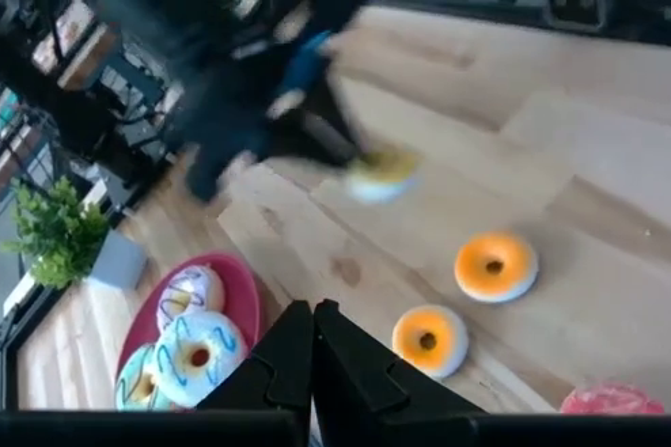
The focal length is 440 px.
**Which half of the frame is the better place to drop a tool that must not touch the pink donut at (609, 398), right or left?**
Left.

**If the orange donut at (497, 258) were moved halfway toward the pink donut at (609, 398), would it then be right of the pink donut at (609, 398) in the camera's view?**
No.

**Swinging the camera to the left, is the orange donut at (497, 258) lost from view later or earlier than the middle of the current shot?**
Earlier.

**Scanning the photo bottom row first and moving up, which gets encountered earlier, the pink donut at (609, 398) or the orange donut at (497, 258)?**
The pink donut.

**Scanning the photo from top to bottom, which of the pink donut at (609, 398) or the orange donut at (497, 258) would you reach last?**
The pink donut.

